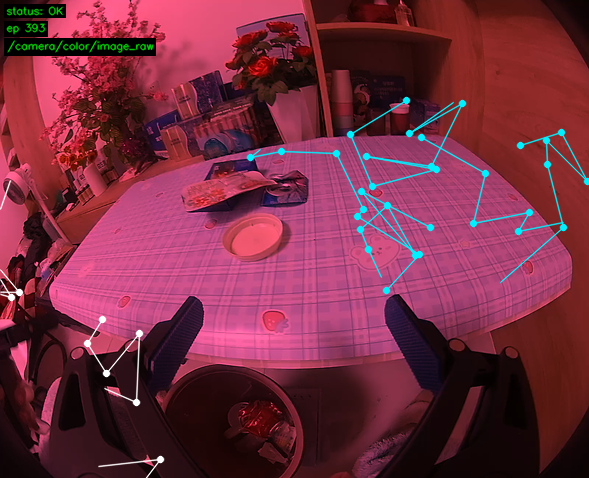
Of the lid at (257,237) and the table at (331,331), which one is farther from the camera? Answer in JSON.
{"result": "lid"}
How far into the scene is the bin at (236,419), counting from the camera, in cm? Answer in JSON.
{"result_cm": 40.1}
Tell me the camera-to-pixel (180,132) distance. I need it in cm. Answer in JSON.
{"result_cm": 78.4}
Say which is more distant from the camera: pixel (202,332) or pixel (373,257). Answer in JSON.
{"result": "pixel (373,257)"}
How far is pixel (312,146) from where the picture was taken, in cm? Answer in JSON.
{"result_cm": 59.0}
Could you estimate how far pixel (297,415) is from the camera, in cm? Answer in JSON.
{"result_cm": 25.7}
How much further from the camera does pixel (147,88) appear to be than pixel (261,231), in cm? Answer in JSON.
{"result_cm": 45.9}
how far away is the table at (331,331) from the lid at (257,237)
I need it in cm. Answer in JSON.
{"result_cm": 18.1}
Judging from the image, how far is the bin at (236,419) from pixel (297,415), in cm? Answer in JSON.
{"result_cm": 27.3}
